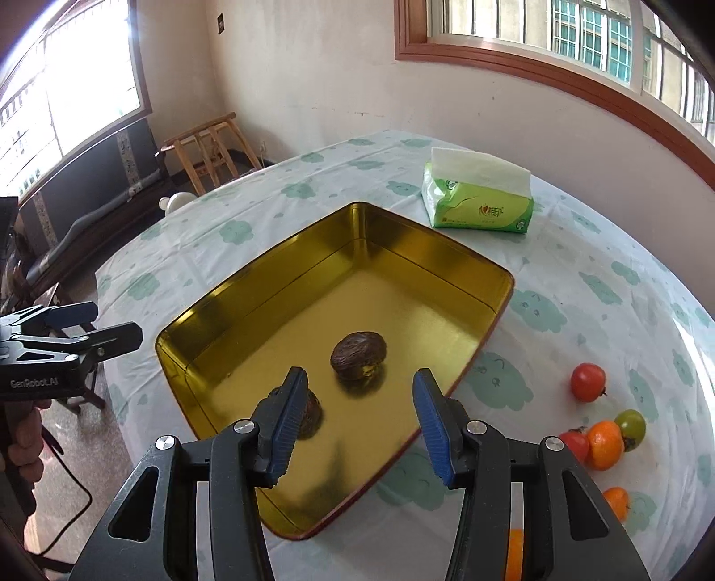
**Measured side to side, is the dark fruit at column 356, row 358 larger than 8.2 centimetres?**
no

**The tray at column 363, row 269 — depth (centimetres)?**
27.1 centimetres

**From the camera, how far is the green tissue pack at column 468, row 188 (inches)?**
10.9 inches

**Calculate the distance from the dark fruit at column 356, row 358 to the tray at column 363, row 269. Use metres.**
0.116 metres

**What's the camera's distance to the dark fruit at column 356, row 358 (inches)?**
7.0 inches

